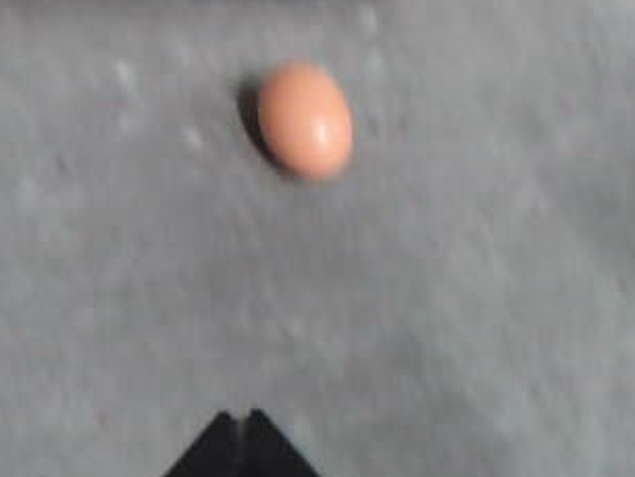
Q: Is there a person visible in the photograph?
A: No, there is none.
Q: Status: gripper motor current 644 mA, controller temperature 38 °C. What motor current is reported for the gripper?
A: 644 mA
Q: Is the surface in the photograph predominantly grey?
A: Yes, it is grey.
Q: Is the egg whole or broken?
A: The egg appears to be whole.
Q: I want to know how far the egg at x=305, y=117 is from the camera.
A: 445 mm.
